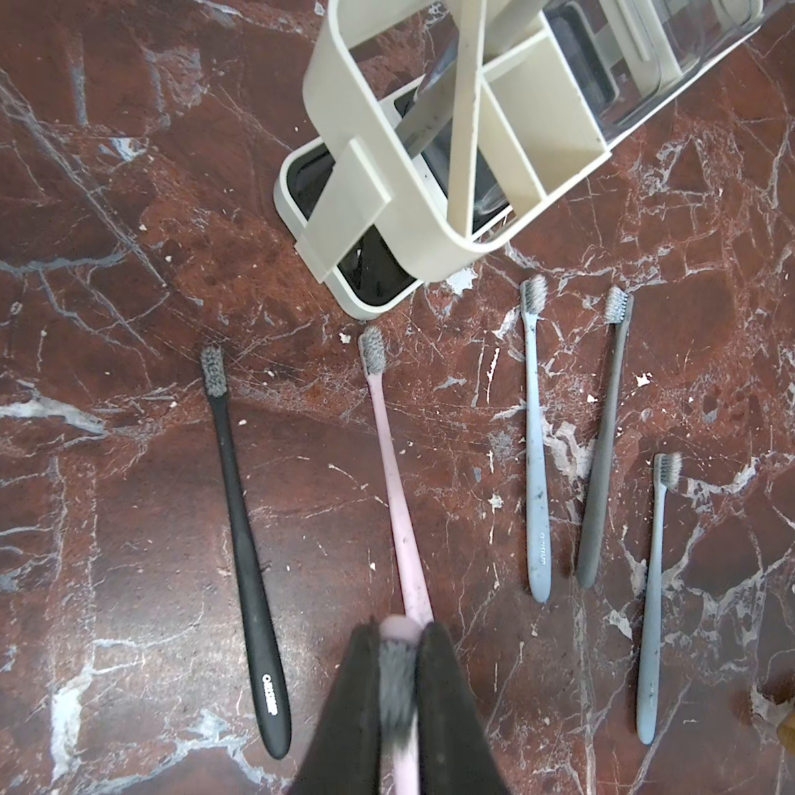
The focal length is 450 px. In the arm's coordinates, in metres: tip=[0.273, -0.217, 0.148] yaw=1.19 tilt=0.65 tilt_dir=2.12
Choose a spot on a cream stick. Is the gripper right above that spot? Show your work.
Cream stick: pixel (470, 104)
Spot straight below the gripper: (400, 647)
Error right in the image: about 0.034 m
Error up in the image: about 0.133 m
Image right, in the arm's axes = (cos(yaw), sin(yaw)) = (cos(1.19), sin(1.19)) = (0.372, 0.928)
Image up, in the arm's axes = (-sin(yaw), cos(yaw)) = (-0.928, 0.372)
Move = error right * image right + error up * image up = 0.034 * (0.372, 0.928) + 0.133 * (-0.928, 0.372) = (-0.111, 0.081) m
New position = tip + move = (0.273, -0.217) + (-0.111, 0.081) = (0.162, -0.136) m
Length of the move = sqrt((-0.111)^2 + 0.081^2) = 0.137 m
Lined up (within 0.02 m)? 0.137 >= 0.02, so no
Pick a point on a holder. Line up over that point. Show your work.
Holder: pixel (357, 124)
Spot straight below the gripper: (400, 647)
Error right in the image: about 0.001 m
Error up in the image: about 0.126 m
Image right, in the arm's axes = (cos(yaw), sin(yaw)) = (cos(1.19), sin(1.19)) = (0.372, 0.928)
Image up, in the arm's axes = (-sin(yaw), cos(yaw)) = (-0.928, 0.372)
Move = error right * image right + error up * image up = 0.001 * (0.372, 0.928) + 0.126 * (-0.928, 0.372) = (-0.117, 0.048) m
New position = tip + move = (0.273, -0.217) + (-0.117, 0.048) = (0.156, -0.169) m
Length of the move = sqrt((-0.117)^2 + 0.048^2) = 0.126 m
Lined up already (within 0.02 m)? 0.126 >= 0.02, so no
